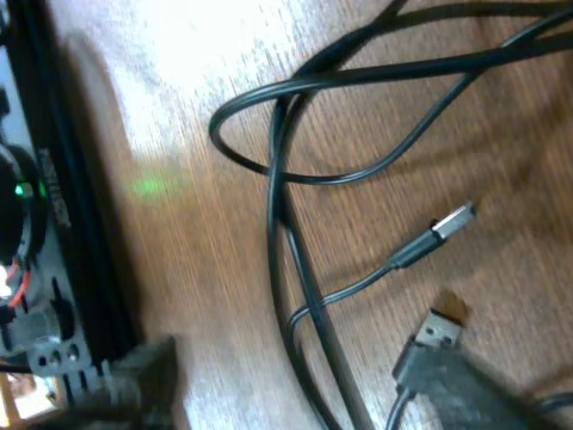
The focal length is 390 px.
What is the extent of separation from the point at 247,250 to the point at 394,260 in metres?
0.069

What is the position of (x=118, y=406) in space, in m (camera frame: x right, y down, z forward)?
(-0.029, 0.033, 0.068)

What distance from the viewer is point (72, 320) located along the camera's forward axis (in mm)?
217

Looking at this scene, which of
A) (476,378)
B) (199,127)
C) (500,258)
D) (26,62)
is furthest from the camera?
(26,62)

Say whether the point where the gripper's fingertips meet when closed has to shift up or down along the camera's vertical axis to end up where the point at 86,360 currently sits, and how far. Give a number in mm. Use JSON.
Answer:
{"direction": "down", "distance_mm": 44}

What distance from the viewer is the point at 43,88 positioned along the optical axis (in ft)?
0.769

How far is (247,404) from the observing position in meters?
0.186

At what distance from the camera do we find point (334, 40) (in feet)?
0.468

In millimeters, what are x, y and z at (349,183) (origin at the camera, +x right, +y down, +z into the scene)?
(24, -12, 145)

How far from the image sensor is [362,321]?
0.148 meters

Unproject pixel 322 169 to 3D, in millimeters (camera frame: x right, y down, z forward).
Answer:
(15, -18, 151)

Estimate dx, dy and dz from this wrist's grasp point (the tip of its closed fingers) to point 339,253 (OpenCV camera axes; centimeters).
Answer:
(1.5, -1.9, 5.6)

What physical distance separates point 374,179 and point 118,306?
16.8 cm

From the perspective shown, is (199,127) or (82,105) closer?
(199,127)

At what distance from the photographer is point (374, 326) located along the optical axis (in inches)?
5.73

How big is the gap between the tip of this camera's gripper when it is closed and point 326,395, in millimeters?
78

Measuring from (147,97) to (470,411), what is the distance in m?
0.196

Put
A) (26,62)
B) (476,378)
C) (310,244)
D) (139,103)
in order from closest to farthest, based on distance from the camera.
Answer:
(476,378) < (310,244) < (139,103) < (26,62)

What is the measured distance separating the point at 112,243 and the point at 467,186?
7.74 inches

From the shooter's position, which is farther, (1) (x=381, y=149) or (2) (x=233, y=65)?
(2) (x=233, y=65)

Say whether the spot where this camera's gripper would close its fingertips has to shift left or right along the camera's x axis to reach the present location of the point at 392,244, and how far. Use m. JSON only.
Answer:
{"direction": "right", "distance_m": 0.033}

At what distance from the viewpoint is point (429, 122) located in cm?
12.6

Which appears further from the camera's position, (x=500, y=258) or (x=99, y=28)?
(x=99, y=28)

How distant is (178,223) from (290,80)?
9.6cm

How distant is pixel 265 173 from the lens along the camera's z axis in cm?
16.5

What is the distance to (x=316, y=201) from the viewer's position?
0.505ft

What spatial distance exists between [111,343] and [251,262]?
107mm
